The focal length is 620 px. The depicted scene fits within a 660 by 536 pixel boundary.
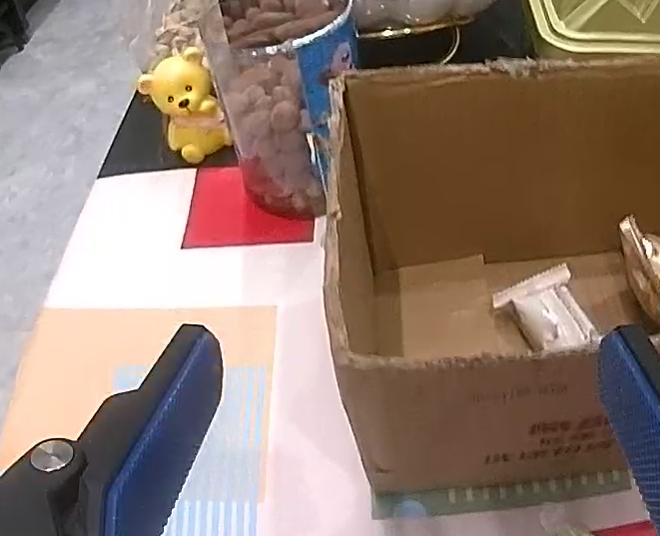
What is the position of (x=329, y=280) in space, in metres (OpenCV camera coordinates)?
(0.000, 0.004, 0.198)

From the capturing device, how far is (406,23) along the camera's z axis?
1.429 feet

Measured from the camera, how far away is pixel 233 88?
0.353 m

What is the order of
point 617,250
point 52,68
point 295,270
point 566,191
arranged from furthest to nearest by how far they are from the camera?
1. point 52,68
2. point 295,270
3. point 617,250
4. point 566,191

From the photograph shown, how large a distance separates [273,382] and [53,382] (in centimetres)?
15.0

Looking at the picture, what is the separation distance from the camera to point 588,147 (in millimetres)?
291

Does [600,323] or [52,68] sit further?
[52,68]

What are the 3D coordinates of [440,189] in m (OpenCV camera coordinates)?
(0.059, -0.041, 0.319)

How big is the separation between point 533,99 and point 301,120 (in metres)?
0.147

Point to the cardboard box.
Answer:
[597, 432]

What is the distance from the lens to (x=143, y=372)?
36.9 cm

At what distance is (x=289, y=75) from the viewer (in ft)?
1.108

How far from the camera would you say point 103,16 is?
1.592 metres

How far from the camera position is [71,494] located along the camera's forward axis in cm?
7.8

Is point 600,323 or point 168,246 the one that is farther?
point 168,246

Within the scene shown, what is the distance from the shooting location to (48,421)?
0.355m

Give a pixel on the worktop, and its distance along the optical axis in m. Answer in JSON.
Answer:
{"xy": [238, 343], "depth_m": 0.373}

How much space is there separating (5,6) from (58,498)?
5.824 ft
